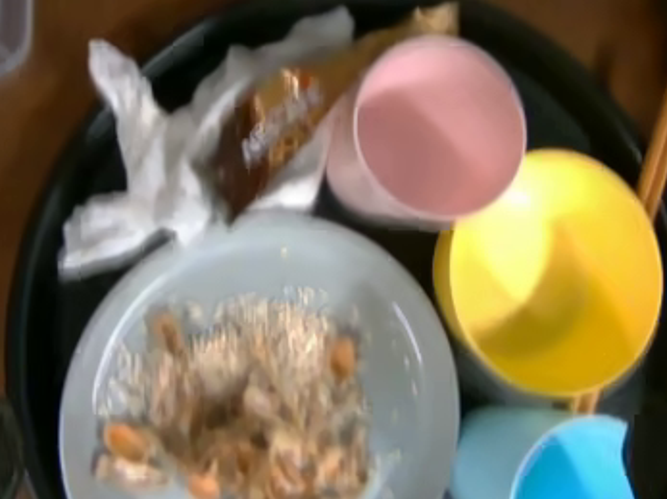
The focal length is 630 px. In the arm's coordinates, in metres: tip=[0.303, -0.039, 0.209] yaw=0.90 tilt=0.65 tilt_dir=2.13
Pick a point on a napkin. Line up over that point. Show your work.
Napkin: at (143, 152)
Where the gripper would land: (215, 344)
Gap right in the picture ≈ -0.037 m
Gap up in the picture ≈ 0.085 m
Picture right, in the arm's axes = (cos(yaw), sin(yaw)) = (cos(0.90), sin(0.90)) = (0.622, 0.783)
Picture up, in the arm's axes = (-sin(yaw), cos(yaw)) = (-0.783, 0.622)
Move = gap right · picture right + gap up · picture up = -0.037 · (0.622, 0.783) + 0.085 · (-0.783, 0.622) = (-0.090, 0.024) m
Goal = tip + move = (0.303, -0.039) + (-0.090, 0.024) = (0.213, -0.015) m
Length of the move = √((-0.090)² + 0.024²) = 0.093 m
Already lined up (within 0.02 m)? 0.093 ≥ 0.02, so no
